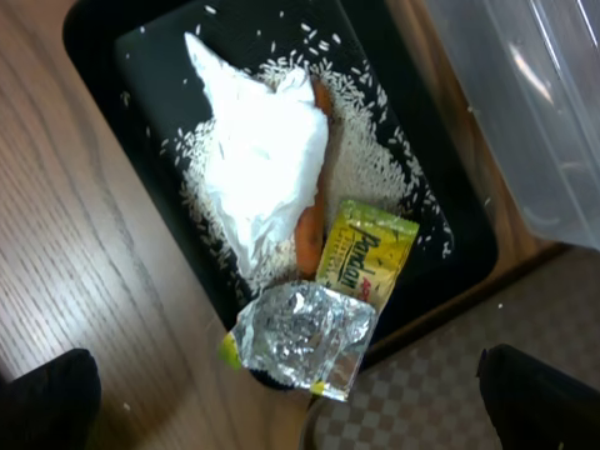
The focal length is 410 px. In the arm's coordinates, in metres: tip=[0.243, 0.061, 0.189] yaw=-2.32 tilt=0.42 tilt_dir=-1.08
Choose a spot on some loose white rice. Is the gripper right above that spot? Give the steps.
Loose white rice: at (365, 163)
Where the gripper would land: (247, 259)
Gap right in the picture ~ 0.085 m
Gap up in the picture ~ 0.067 m
Picture right, in the arm's axes = (cos(yaw), sin(yaw)) = (cos(-2.32), sin(-2.32)) = (-0.681, -0.732)
Picture up, in the arm's axes = (-sin(yaw), cos(yaw)) = (0.732, -0.681)
Move = gap right * picture right + gap up * picture up = 0.085 * (-0.681, -0.732) + 0.067 * (0.732, -0.681) = (-0.009, -0.108) m
Target = tip + move = (0.243, 0.061) + (-0.009, -0.108) = (0.234, -0.047) m
Distance to move = sqrt((-0.009)**2 + (-0.108)**2) = 0.108 m
Lined up (within 0.02 m)? 0.108 >= 0.02, so no
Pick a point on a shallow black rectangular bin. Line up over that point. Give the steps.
Shallow black rectangular bin: at (121, 85)
Where the gripper would land: (247, 259)
Gap right in the picture ~ -0.084 m
Gap up in the picture ~ 0.116 m
Picture right, in the arm's axes = (cos(yaw), sin(yaw)) = (cos(-2.32), sin(-2.32)) = (-0.681, -0.732)
Picture up, in the arm's axes = (-sin(yaw), cos(yaw)) = (0.732, -0.681)
Move = gap right * picture right + gap up * picture up = -0.084 * (-0.681, -0.732) + 0.116 * (0.732, -0.681) = (0.142, -0.018) m
Target = tip + move = (0.243, 0.061) + (0.142, -0.018) = (0.385, 0.043) m
Distance to move = sqrt(0.142**2 + (-0.018)**2) = 0.143 m
Lined up already (within 0.02 m)? 0.143 >= 0.02, so no
